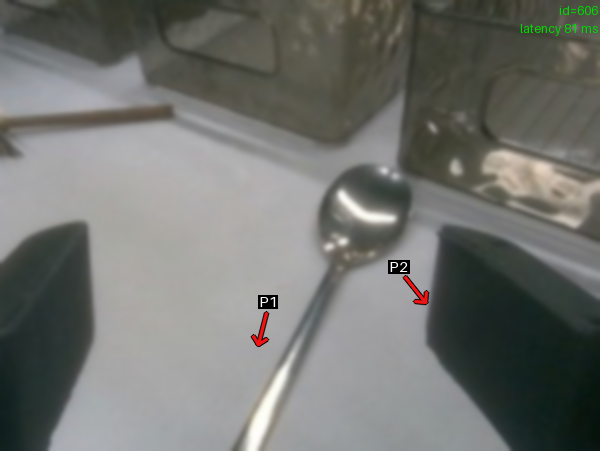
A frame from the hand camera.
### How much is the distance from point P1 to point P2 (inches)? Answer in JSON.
{"estimate_in": 2.5}

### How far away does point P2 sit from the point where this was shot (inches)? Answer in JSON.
{"estimate_in": 8.0}

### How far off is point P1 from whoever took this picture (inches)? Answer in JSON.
{"estimate_in": 7.5}

